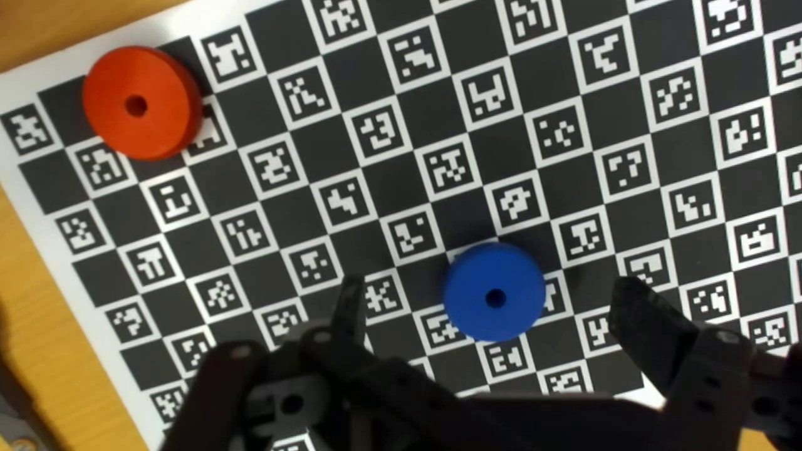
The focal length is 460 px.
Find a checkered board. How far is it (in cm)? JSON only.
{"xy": [270, 207], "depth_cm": 17.1}
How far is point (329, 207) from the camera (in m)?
0.171
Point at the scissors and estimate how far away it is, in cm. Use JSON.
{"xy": [14, 425], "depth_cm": 21.2}
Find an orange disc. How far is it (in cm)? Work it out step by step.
Position in the image: (143, 125)
Endpoints: (104, 141), (181, 64)
Apparent span = √((181 − 104)² + (141 − 64)²) = 109 px
Physical span ≈ 3.8 cm
Distance from the camera = focal length × physical span ÷ apparent span = 460 × 3.8 ÷ 109 = 16.0 cm
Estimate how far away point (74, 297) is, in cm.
18.4
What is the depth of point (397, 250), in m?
0.174
